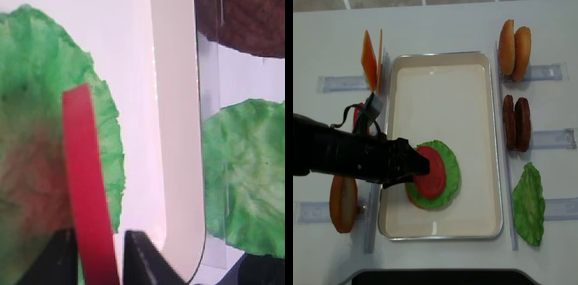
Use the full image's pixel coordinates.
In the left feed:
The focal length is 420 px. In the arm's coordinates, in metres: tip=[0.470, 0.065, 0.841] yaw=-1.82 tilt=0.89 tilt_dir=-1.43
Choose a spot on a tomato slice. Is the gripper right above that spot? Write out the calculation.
Tomato slice: at (89, 221)
Where the gripper would land: (6, 223)
Offset right in the picture ≈ -0.015 m, after correcting for the viewing angle (in raw pixels, the point is right of the landing spot)
Offset up in the picture ≈ 0.012 m
Picture right, in the arm's axes = (cos(yaw), sin(yaw)) = (cos(-1.82), sin(-1.82)) = (-0.247, -0.969)
Picture up, in the arm's axes = (-sin(yaw), cos(yaw)) = (0.969, -0.247)
Move = offset right × picture right + offset up × picture up = -0.015 × (-0.247, -0.969) + 0.012 × (0.969, -0.247) = (0.015, 0.012) m
New position = tip + move = (0.470, 0.065) + (0.015, 0.012) = (0.485, 0.077) m
Length of the move = √(0.015² + 0.012²) = 0.019 m
Lined up (within 0.02 m)? 0.019 < 0.02, so yes
